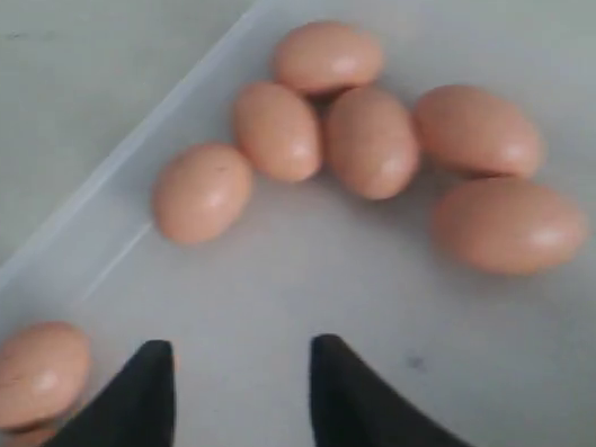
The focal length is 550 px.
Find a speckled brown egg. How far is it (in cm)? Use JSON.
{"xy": [34, 378], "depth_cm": 24.2}
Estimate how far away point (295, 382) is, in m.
0.262
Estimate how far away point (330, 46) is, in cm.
27.5
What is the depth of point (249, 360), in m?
0.270
